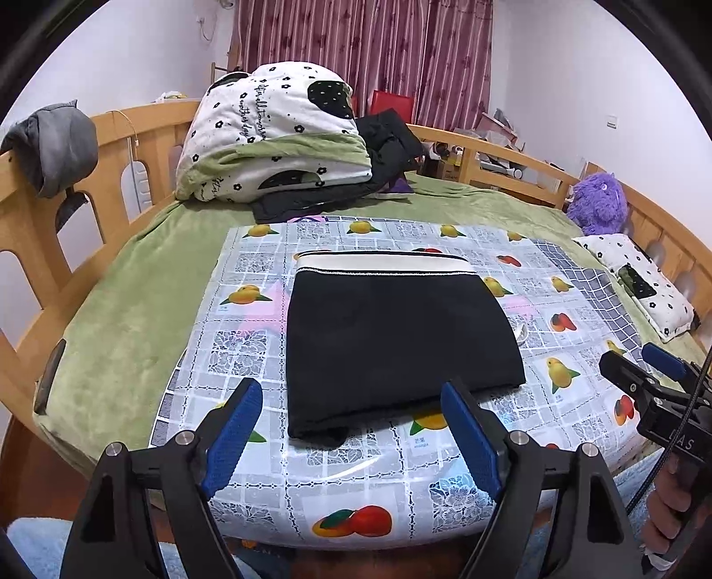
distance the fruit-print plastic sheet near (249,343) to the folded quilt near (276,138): 58.1cm
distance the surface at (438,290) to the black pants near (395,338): 12.5cm
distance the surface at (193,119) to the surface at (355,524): 119.5cm
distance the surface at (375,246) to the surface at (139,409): 54.0cm
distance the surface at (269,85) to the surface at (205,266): 57.1cm
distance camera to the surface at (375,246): 59.3cm
